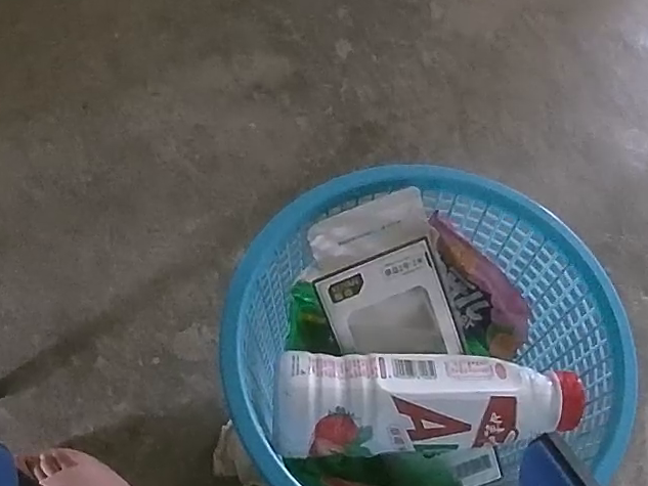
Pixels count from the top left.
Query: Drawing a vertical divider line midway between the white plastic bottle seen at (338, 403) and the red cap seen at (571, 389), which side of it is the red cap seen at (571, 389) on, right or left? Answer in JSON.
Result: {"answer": "right"}
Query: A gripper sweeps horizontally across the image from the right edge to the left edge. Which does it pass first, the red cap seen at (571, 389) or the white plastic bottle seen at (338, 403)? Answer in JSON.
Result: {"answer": "the red cap"}
